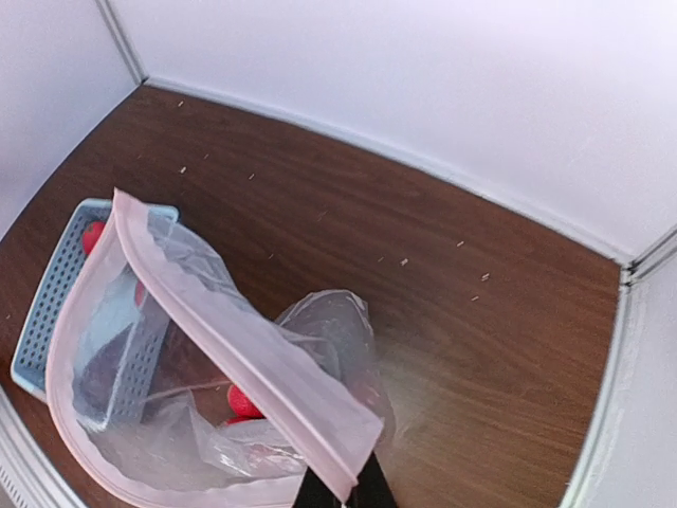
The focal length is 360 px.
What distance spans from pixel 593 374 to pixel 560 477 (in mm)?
146

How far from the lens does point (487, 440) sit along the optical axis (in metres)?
0.360

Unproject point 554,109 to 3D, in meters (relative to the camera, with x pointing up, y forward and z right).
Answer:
(0.178, 0.373, 0.265)

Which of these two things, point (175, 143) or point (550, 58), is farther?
point (175, 143)

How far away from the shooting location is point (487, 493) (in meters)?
0.328

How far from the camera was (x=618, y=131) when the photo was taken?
0.338m

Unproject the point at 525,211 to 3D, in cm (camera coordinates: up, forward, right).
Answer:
(6.3, 51.0, 28.3)

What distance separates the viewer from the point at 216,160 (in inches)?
23.10

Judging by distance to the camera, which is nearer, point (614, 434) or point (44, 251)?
point (614, 434)

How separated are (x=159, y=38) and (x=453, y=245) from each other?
2.407 ft

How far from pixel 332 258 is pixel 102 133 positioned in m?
0.634

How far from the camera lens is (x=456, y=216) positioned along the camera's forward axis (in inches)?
20.03

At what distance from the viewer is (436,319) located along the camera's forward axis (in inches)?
17.22

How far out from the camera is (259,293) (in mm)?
465

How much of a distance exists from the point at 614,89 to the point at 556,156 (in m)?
0.134

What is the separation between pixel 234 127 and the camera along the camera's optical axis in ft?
2.056

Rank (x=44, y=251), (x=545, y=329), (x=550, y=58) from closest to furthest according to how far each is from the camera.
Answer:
(x=550, y=58)
(x=545, y=329)
(x=44, y=251)

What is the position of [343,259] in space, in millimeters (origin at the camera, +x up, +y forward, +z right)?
(-11, 483, -1)

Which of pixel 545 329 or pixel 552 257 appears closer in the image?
pixel 545 329

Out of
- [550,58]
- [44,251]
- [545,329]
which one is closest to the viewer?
[550,58]

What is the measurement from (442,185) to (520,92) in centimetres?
19.5

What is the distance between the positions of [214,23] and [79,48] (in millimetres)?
385

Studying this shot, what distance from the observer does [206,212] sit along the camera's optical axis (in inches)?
21.03
